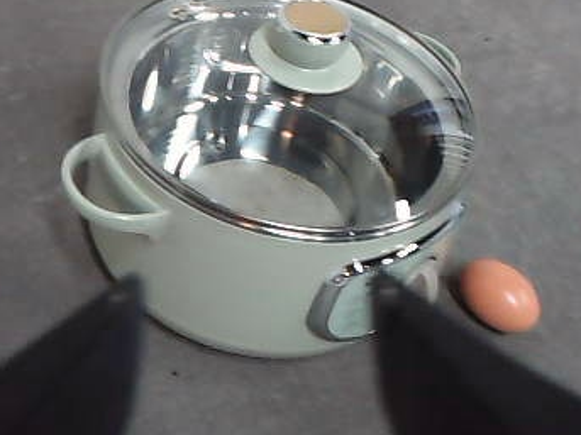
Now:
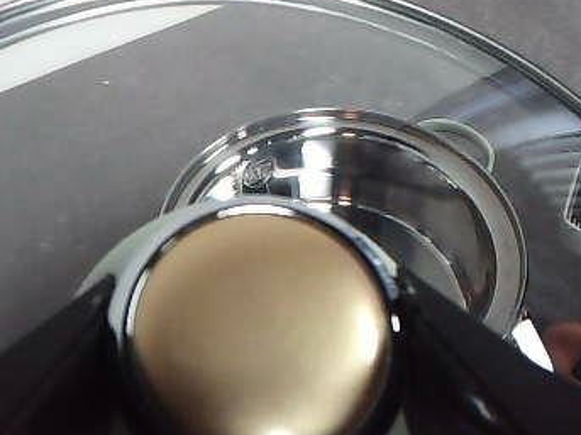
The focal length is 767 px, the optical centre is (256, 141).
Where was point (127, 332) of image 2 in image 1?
moved
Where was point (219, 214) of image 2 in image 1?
moved
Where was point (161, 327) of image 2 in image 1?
moved
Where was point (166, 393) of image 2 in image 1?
moved
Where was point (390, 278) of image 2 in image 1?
moved
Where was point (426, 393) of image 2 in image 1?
on the gripper
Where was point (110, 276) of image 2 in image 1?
moved
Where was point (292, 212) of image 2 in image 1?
moved
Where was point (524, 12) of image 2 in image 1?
[499, 6]
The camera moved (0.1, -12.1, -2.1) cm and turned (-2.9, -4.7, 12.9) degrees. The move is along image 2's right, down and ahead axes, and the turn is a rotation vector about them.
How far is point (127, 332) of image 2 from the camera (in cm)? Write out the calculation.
In image 1: it moved, so can't triangulate
Estimated depth ≈ 10.9 cm
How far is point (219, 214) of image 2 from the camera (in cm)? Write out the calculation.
In image 1: it moved, so can't triangulate
Estimated depth ≈ 11.7 cm
